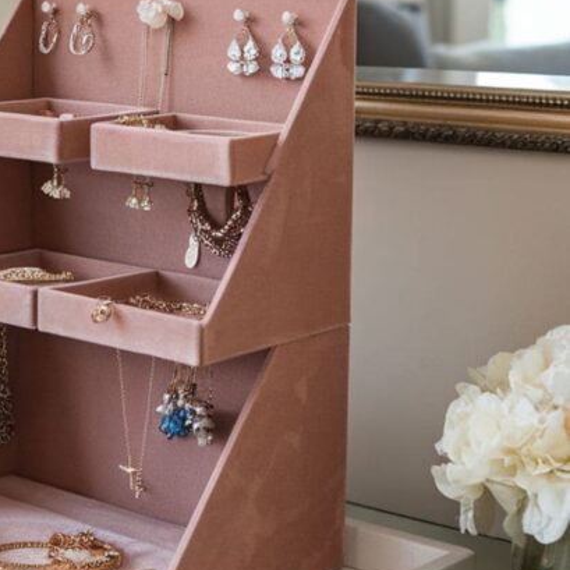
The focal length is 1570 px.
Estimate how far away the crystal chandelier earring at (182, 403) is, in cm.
95.3
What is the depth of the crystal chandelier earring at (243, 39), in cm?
95.4
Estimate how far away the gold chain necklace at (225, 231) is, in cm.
96.4
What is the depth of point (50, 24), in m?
1.066
